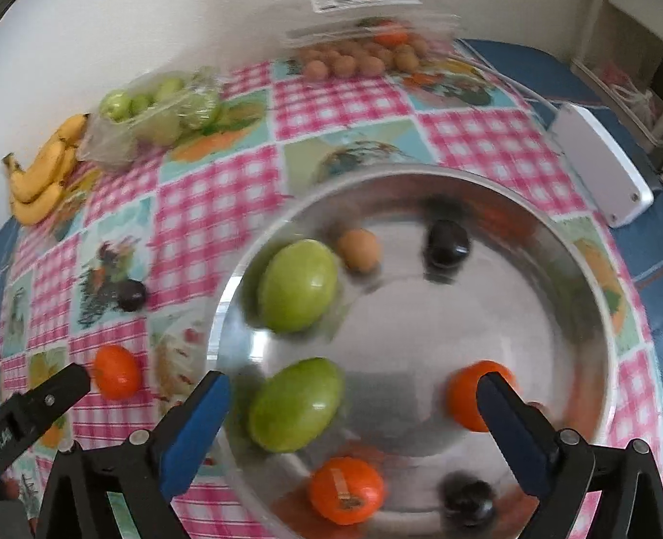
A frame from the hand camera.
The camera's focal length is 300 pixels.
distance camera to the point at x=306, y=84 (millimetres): 287
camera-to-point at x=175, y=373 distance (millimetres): 178
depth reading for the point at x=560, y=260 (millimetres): 144
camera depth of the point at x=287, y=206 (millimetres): 174
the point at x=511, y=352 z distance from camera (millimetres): 151
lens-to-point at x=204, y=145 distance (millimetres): 262
